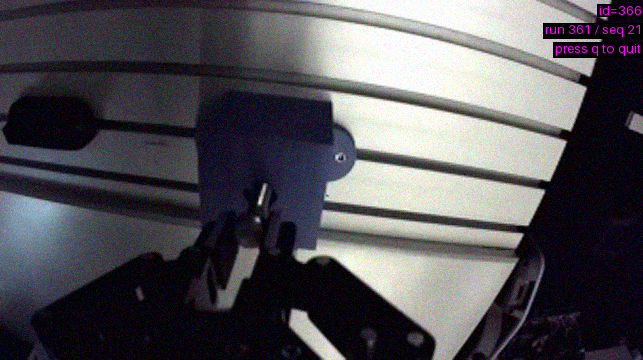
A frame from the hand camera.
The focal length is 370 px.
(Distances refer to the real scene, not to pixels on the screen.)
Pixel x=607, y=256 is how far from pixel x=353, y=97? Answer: 216.8 centimetres
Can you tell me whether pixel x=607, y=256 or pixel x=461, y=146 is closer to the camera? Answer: Pixel x=461, y=146
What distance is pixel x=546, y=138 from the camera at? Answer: 25.7 centimetres
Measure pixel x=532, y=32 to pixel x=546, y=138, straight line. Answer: 9.0 centimetres
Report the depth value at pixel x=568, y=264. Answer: 161.7 centimetres
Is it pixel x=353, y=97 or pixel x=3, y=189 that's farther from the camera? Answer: Pixel x=3, y=189
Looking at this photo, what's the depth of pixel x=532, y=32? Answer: 21.3 centimetres
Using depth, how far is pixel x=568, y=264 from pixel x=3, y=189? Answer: 219.6 centimetres
